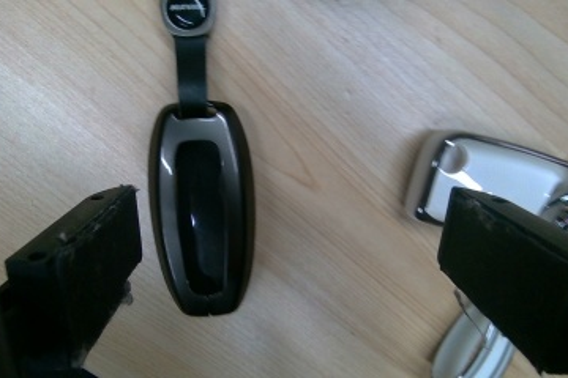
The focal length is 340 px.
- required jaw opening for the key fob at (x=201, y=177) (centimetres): 4
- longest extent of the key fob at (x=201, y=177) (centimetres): 8
